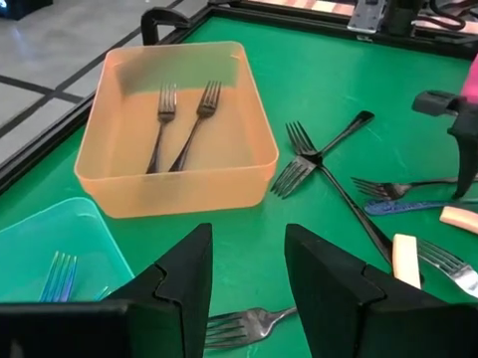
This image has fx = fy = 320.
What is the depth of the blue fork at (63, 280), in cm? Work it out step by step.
Actual size ≈ 2.3 cm
Opposite edges: (48, 275), (72, 283)
Apparent size = sqrt((72 - 48)^2 + (283 - 275)^2) = 25 px
Depth = focal length * actual size / apparent size = 320 * 2.3 / 25 = 29.4 cm
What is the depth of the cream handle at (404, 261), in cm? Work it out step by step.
Actual size ≈ 2.1 cm
Opposite edges: (392, 263), (417, 260)
Apparent size = sqrt((417 - 392)^2 + (263 - 260)^2) = 25 px
Depth = focal length * actual size / apparent size = 320 * 2.1 / 25 = 26.9 cm
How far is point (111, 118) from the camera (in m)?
0.41
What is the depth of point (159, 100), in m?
0.45
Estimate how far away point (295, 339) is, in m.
0.25
